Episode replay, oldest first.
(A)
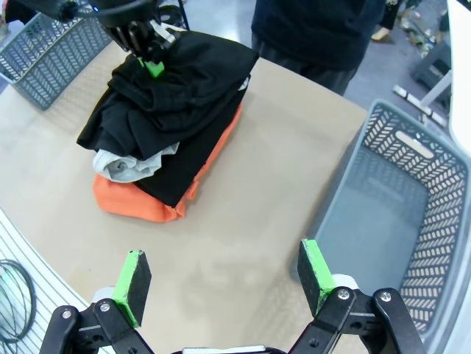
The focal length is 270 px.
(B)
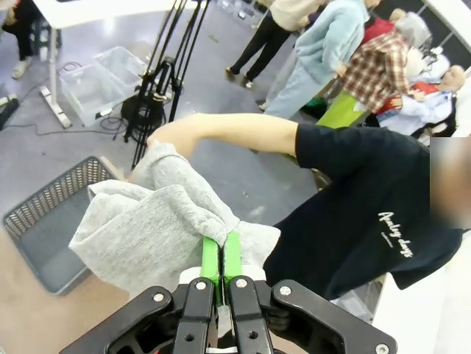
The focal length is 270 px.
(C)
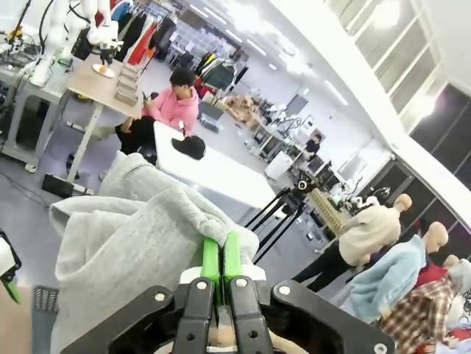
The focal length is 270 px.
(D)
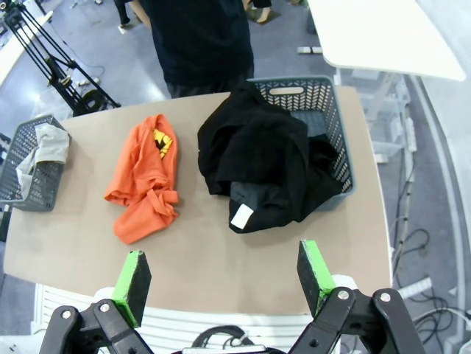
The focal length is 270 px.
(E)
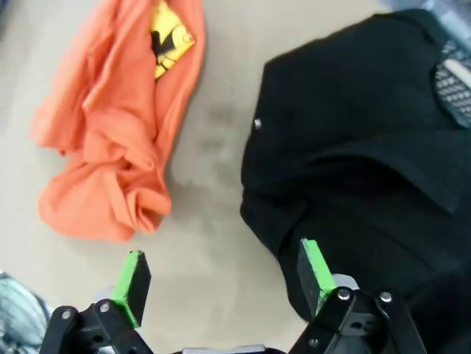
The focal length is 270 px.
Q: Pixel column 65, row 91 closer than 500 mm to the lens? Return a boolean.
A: True
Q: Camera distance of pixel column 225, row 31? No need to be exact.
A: From where the picture was taken, pixel column 225, row 31 is about 282 mm away.
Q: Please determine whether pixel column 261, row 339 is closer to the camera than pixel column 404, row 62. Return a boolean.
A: False
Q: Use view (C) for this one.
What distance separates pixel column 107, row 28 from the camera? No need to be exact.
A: The depth of pixel column 107, row 28 is 1477 mm.
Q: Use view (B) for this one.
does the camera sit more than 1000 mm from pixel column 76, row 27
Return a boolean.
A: True
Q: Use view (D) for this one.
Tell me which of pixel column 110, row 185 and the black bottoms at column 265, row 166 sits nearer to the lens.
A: Of pixel column 110, row 185 and the black bottoms at column 265, row 166, nearest the camera position is the black bottoms at column 265, row 166.
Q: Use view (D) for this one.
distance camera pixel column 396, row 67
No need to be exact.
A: Pixel column 396, row 67 lies at roughly 733 mm from the camera.
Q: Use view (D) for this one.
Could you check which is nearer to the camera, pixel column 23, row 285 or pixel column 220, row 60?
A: Out of pixel column 23, row 285 and pixel column 220, row 60, closest to the camera is pixel column 220, row 60.
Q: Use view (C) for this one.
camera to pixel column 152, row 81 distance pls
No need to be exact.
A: From where the picture was taken, pixel column 152, row 81 is about 5111 mm away.
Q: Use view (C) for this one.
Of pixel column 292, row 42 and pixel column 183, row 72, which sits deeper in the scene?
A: Of pixel column 292, row 42 and pixel column 183, row 72, the camera is farther from pixel column 292, row 42.
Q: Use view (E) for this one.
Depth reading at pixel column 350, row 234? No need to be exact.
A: Measured from the camera, pixel column 350, row 234 is 173 mm away.
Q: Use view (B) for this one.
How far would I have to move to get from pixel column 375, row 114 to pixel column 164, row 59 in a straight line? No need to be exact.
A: A straight line from pixel column 375, row 114 to pixel column 164, row 59 would be 1505 mm long.
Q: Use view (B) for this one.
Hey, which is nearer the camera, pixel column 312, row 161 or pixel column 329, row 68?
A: Checking pixel column 312, row 161 against pixel column 329, row 68, the one with less depth is pixel column 312, row 161.
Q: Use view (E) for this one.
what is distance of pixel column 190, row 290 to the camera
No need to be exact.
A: Looking through the camera, pixel column 190, row 290 is about 323 mm away.
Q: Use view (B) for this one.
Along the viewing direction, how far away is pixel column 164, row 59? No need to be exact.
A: The z-distance from the camera to pixel column 164, row 59 is 1193 mm.
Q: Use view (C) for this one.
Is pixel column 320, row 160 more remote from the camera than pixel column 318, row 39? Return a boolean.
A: True
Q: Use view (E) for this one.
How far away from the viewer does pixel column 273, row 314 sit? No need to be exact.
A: Pixel column 273, row 314 has a depth from the camera of 327 mm.
